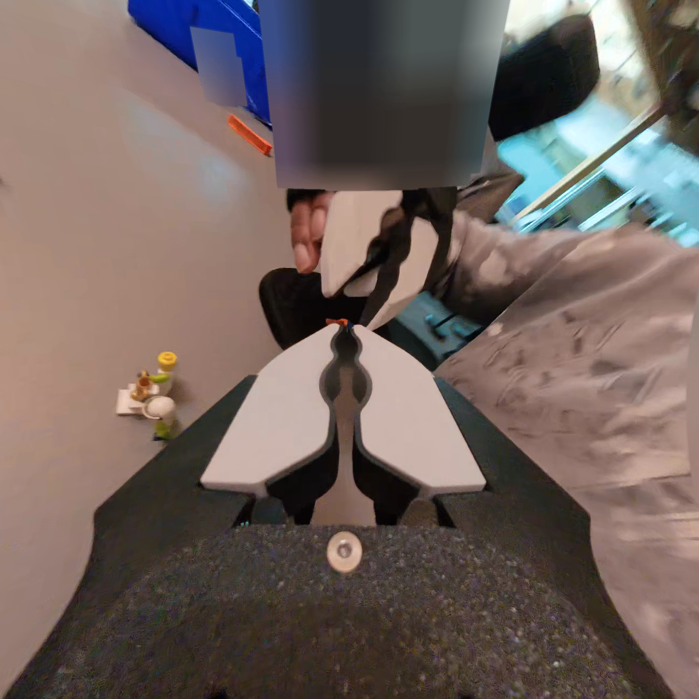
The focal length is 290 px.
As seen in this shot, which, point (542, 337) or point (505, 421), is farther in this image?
point (542, 337)

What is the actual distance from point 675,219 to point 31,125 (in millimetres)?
6077

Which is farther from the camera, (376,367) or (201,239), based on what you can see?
(201,239)

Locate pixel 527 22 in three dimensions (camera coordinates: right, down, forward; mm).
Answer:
(2539, -4665, 4178)

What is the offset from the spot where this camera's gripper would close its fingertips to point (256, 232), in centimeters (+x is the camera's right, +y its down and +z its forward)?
(-11.7, -13.8, 22.6)

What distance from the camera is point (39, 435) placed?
15.8 cm

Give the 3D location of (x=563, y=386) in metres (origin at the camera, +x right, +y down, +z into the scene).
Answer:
(0.186, 0.032, 0.256)

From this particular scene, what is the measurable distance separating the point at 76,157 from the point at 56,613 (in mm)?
338

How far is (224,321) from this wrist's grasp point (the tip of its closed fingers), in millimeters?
172

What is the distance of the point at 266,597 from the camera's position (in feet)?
0.143

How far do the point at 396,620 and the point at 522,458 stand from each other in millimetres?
47

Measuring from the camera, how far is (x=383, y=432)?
2.98 inches

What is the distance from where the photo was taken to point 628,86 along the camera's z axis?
14.140 feet

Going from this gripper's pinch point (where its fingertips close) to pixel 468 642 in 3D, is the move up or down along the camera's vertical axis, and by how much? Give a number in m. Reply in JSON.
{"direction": "down", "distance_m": 0.049}

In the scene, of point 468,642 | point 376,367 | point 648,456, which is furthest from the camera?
point 648,456

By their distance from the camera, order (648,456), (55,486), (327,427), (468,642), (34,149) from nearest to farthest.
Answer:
(468,642)
(327,427)
(55,486)
(648,456)
(34,149)

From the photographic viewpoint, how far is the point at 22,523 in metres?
0.139

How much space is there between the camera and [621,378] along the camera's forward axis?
9.24 inches

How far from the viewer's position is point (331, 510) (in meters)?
0.243

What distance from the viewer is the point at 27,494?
0.145 metres

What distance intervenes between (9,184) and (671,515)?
0.503 metres

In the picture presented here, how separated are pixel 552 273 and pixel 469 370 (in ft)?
0.446

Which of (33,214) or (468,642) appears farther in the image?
(33,214)

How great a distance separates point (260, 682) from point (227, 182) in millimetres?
464

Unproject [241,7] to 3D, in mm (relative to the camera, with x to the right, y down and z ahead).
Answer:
(-217, -684, 587)

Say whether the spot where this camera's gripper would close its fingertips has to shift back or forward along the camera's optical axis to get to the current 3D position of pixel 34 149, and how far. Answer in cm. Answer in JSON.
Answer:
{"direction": "forward", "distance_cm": 9.7}

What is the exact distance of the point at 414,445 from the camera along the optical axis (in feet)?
0.237
